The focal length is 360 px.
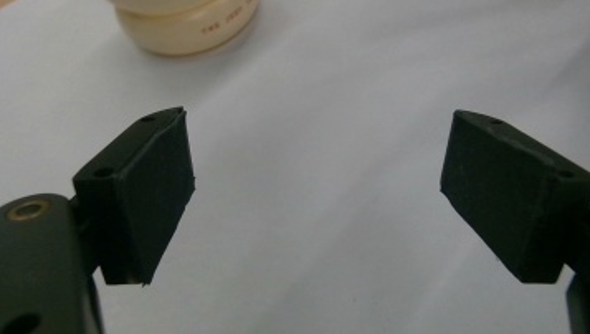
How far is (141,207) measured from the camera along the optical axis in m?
0.080

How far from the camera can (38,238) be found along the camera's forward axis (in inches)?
2.49

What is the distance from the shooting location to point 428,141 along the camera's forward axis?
18.6cm

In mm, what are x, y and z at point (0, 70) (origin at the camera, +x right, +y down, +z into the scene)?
(-220, -72, 266)

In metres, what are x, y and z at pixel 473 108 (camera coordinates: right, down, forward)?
(0.097, -0.032, 0.193)

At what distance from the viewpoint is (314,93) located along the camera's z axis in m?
0.214

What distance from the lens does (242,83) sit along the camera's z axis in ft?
0.742

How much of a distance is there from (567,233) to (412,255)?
0.085m

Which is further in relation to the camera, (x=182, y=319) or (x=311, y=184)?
(x=311, y=184)

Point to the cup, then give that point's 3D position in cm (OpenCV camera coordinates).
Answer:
(182, 9), at (-6.8, -9.5, 21.4)

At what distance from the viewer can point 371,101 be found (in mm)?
204

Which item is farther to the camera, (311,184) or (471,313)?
(311,184)

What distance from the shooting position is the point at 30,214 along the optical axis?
2.84 inches

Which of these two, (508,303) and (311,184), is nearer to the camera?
(508,303)

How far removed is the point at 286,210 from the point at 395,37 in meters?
0.136

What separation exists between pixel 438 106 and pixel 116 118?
0.194 meters

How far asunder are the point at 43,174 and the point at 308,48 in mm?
178

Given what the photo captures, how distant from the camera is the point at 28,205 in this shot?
0.238 ft
